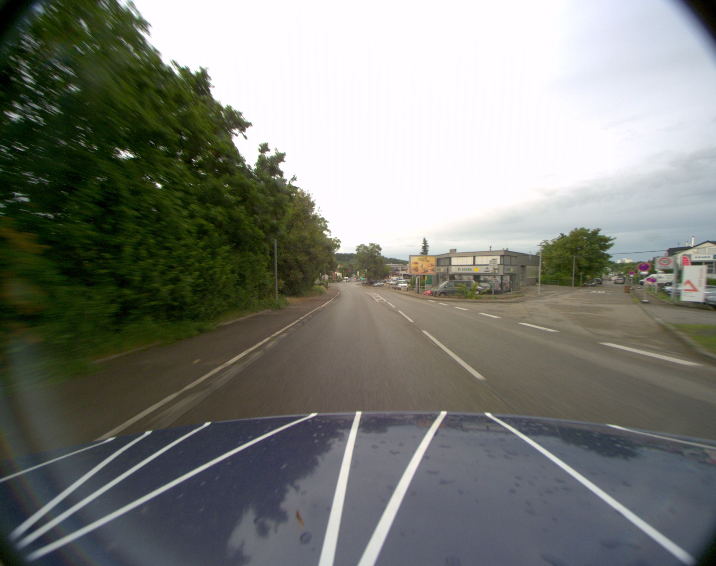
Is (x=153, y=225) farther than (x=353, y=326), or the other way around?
(x=353, y=326)

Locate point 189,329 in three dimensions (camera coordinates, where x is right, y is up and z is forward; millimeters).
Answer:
(-4915, -1246, 7280)

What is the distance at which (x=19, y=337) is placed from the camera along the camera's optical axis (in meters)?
3.72

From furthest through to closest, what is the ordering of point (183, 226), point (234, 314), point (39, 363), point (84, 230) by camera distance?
point (234, 314), point (183, 226), point (84, 230), point (39, 363)

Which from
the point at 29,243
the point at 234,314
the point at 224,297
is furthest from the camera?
the point at 234,314

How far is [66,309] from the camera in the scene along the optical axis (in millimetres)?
4238

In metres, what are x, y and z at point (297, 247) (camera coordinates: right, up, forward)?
(-5.26, 3.28, 21.36)

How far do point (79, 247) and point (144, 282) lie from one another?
1.32m

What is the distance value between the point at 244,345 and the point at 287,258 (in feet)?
48.7

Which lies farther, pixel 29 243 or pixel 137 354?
pixel 137 354

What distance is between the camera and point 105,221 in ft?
18.0

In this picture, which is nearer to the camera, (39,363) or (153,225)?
(39,363)

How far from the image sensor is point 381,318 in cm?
1107

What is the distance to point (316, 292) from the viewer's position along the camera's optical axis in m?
30.4

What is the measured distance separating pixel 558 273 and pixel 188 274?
64.8 metres

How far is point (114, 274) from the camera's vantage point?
5.11 m

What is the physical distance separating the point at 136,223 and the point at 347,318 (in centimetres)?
816

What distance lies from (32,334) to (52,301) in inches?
20.8

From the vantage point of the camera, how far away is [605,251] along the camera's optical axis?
5161cm

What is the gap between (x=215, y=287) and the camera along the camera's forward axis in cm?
816

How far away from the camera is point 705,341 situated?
6001 millimetres

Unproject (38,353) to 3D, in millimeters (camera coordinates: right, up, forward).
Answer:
(-4751, -992, 3721)

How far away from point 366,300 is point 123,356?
17.4 meters
